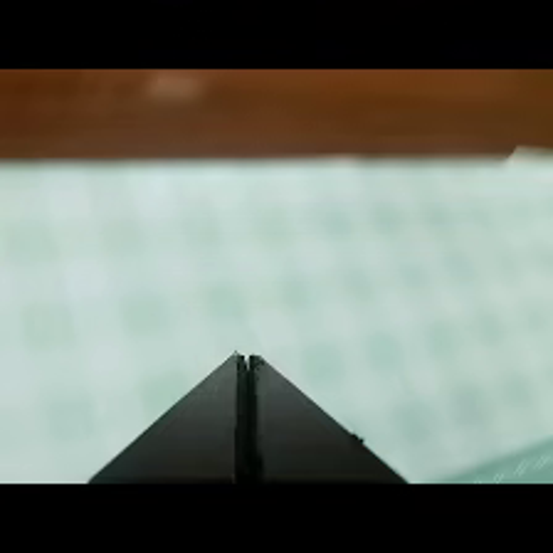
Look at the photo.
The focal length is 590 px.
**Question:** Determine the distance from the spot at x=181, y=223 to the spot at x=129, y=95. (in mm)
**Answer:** 144

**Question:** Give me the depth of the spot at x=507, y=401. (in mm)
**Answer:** 631

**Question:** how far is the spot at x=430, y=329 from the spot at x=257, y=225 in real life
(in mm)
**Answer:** 215

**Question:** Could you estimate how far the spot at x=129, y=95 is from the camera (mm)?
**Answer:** 585

